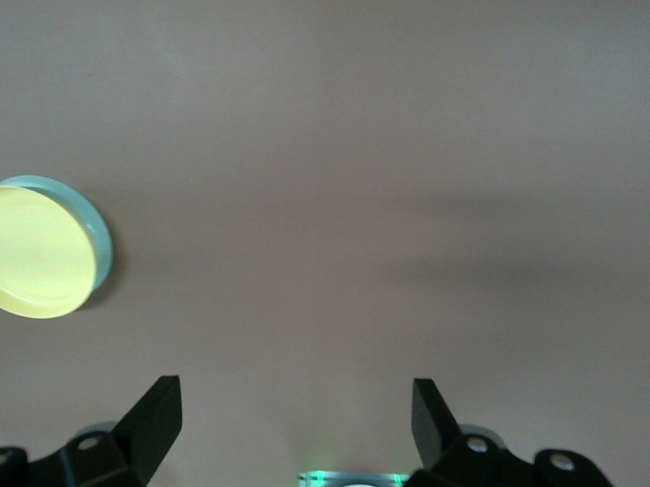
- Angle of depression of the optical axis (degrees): 73 degrees
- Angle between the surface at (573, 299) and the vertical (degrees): 90 degrees
